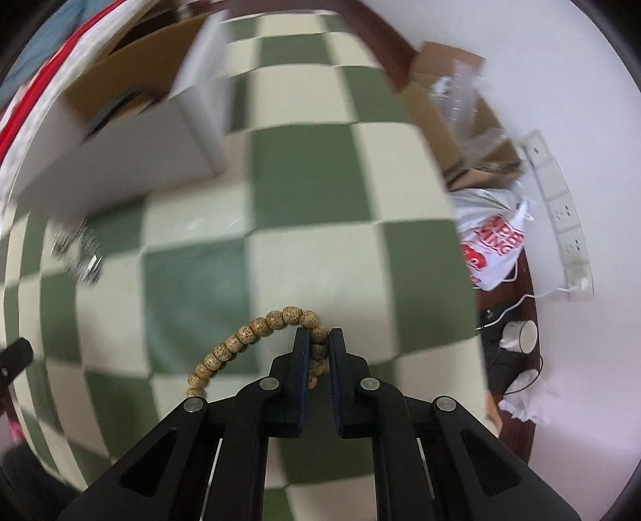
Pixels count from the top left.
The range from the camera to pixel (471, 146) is 0.534 m.
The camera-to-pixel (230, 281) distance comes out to 0.132 m.
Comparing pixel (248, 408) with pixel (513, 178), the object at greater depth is pixel (513, 178).
